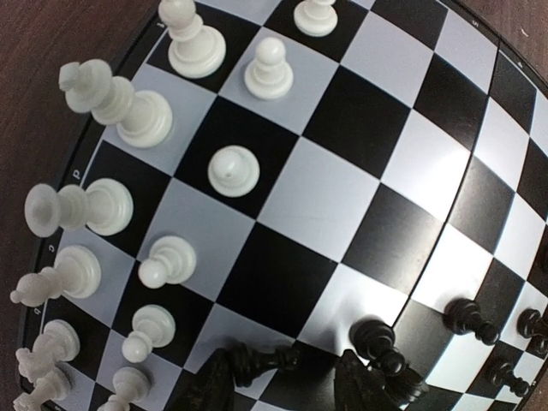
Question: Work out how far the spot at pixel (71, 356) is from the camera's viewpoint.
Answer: 0.084 m or so.

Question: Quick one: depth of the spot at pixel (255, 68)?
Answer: It's about 0.082 m away.

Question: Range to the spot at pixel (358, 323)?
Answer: I'd say 0.098 m.

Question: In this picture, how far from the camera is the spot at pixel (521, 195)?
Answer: The spot at pixel (521, 195) sits about 0.102 m away.

